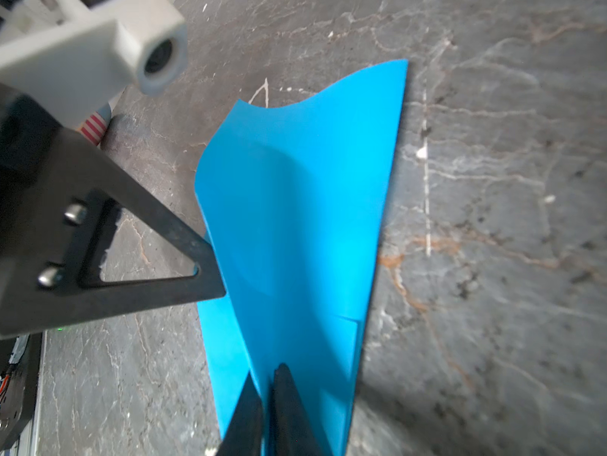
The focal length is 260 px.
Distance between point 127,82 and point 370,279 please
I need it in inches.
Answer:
5.5in.
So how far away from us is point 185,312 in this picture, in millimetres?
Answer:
140mm.
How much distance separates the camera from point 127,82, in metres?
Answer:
0.115m.
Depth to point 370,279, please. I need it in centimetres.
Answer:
9.3cm.
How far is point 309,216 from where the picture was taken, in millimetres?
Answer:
113mm.
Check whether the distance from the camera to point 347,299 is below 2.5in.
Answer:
No.
